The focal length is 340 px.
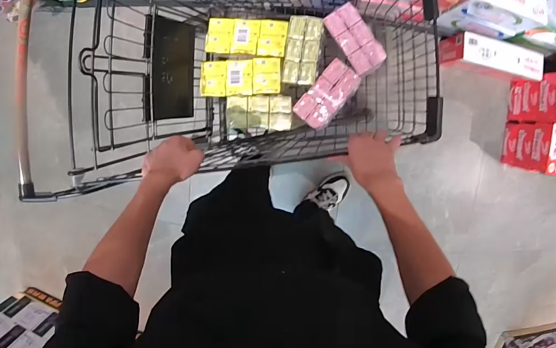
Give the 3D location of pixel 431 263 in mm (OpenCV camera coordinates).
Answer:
(185, 115, 377)

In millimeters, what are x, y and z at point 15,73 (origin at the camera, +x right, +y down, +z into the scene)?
(-430, -143, 407)

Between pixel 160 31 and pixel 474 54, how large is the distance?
36.69 inches

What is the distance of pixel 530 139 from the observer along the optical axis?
985 millimetres

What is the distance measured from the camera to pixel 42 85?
44.92 inches

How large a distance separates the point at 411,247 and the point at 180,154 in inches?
14.20

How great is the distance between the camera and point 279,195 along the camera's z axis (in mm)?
1204

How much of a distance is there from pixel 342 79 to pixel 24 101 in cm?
62.8

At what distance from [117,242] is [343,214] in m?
0.973

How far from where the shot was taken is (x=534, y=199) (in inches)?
47.99

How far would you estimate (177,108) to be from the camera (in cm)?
71.7

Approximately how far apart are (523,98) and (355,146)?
989 millimetres

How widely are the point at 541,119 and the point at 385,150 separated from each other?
0.861m

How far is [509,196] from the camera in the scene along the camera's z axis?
1217 mm

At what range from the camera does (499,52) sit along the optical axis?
0.900 metres

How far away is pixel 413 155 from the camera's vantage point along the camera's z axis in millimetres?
1231

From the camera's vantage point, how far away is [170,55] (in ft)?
2.217

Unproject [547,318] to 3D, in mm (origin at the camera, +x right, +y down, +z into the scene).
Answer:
(1445, 871, 1303)
